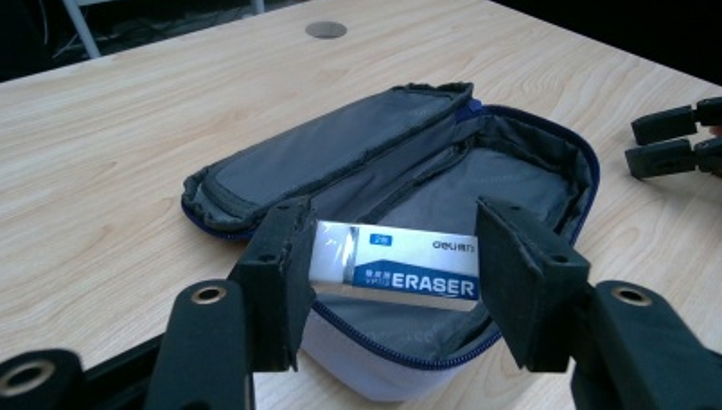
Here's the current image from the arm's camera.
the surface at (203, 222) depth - 22.0 centimetres.
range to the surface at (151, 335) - 20.3 centimetres.
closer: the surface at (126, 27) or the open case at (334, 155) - The open case at (334, 155).
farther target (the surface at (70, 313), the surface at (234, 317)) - The surface at (70, 313).
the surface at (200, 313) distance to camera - 6.2 centimetres.
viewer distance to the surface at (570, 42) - 47.4 centimetres.
